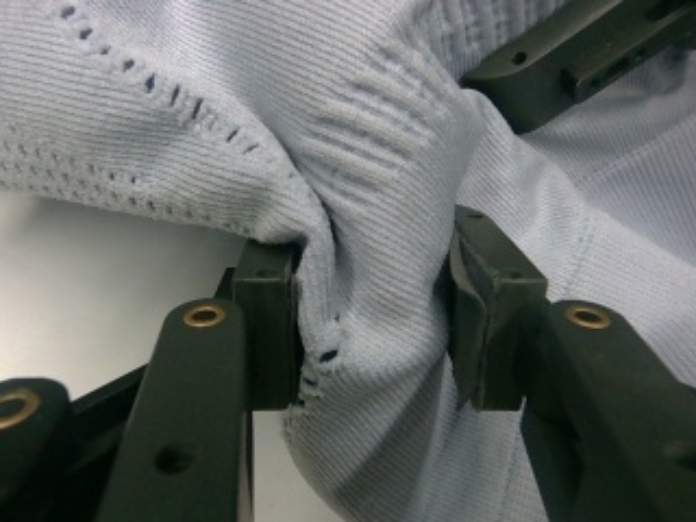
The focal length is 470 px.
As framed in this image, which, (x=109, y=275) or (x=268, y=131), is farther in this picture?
(x=109, y=275)

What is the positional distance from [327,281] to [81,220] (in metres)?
0.114

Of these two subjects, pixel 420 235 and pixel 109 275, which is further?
pixel 109 275

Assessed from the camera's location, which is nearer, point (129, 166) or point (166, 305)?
point (129, 166)

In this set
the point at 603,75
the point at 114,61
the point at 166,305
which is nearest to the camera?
the point at 114,61

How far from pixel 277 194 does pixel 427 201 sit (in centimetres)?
2.9

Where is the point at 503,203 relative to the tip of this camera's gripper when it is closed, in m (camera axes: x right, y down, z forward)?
(0.035, -0.009, 0.007)

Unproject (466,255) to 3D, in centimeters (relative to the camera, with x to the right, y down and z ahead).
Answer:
(2.3, -0.1, 9.2)

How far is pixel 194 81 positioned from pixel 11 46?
32 mm

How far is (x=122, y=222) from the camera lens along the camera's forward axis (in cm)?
16.1

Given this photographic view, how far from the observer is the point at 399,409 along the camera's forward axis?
0.305 ft

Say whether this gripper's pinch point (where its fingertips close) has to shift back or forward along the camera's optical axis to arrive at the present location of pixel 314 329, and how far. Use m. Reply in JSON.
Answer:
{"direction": "back", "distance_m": 0.021}

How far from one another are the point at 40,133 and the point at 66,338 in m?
0.079

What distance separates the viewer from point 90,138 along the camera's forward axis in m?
0.086

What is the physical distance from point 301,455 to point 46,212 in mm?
128

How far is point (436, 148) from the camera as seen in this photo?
90 millimetres

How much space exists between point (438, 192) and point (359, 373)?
0.124ft

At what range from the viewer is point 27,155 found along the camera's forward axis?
0.090 meters

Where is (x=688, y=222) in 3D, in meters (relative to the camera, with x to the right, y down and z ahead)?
(0.107, -0.012, 0.149)

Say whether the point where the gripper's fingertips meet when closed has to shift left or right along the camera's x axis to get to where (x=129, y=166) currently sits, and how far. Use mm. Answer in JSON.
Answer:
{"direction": "left", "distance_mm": 44}

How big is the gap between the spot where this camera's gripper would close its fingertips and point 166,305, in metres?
0.075

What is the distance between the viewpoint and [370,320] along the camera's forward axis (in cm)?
9.1

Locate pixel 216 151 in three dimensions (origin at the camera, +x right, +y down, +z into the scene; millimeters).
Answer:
(-24, -20, 87)

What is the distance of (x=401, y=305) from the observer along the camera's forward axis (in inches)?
3.53

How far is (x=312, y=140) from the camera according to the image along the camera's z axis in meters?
0.087

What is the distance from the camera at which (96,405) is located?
0.222ft

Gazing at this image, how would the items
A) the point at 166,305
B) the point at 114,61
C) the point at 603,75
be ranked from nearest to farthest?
1. the point at 114,61
2. the point at 603,75
3. the point at 166,305
